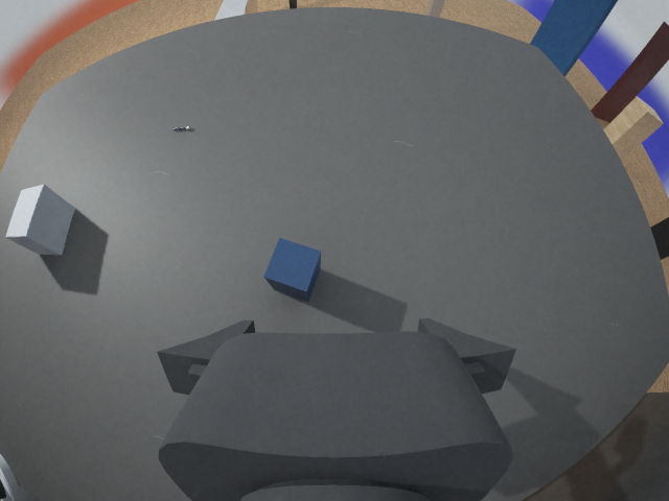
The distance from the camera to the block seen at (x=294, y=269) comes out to 0.16 m.
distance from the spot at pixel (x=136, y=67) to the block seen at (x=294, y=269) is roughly 0.44 m
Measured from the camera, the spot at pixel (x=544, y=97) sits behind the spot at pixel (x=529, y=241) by 0.10 m.
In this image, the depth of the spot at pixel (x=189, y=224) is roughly 0.21 m.
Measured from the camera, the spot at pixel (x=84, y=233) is 0.20 m away.
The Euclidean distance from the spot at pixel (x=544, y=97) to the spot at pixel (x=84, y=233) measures 0.67 m.
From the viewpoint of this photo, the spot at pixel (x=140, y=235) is 0.20 m away.
